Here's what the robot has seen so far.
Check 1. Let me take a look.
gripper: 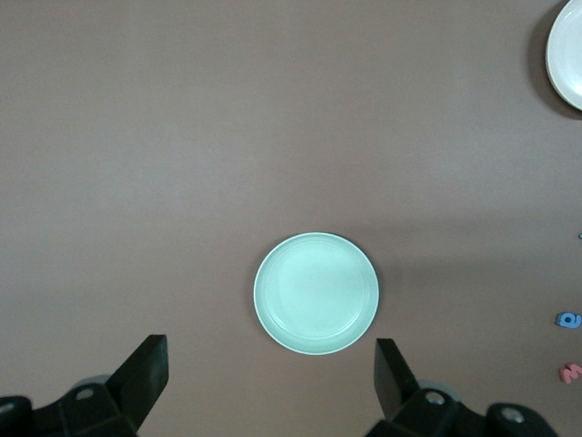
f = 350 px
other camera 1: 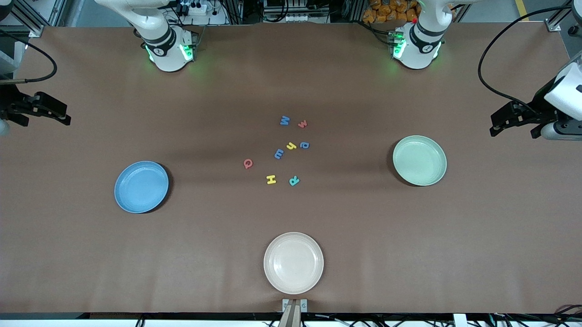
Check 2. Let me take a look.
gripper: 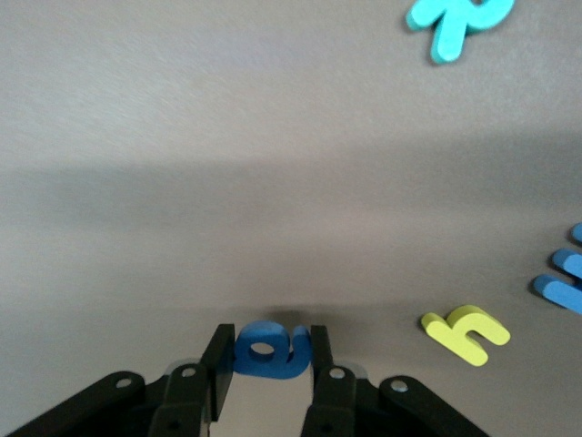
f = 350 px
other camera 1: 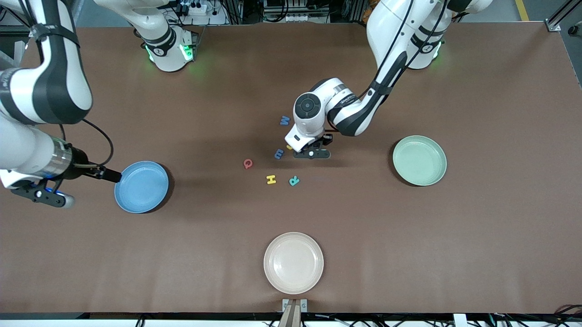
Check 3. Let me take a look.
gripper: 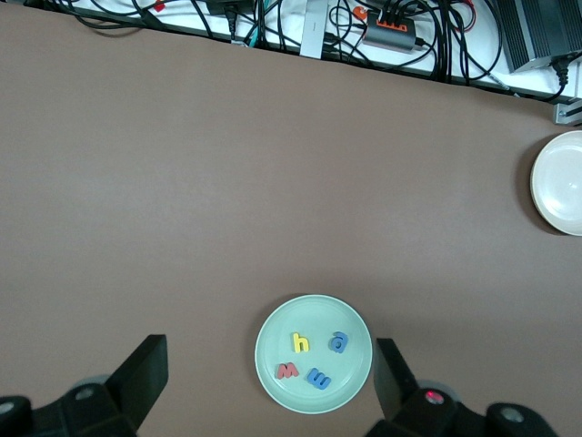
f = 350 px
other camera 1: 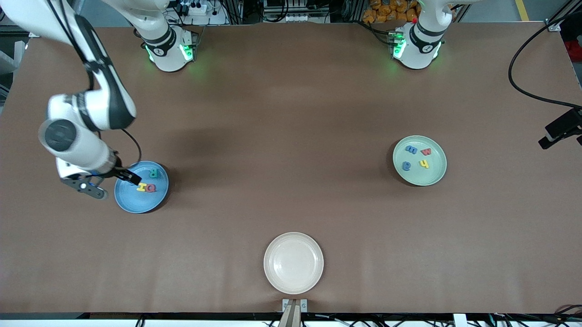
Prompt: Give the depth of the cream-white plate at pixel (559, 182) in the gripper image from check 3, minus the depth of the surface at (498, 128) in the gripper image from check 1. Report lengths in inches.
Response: 4.2

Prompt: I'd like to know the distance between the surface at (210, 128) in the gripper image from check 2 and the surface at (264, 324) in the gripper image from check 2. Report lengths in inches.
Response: 3.5

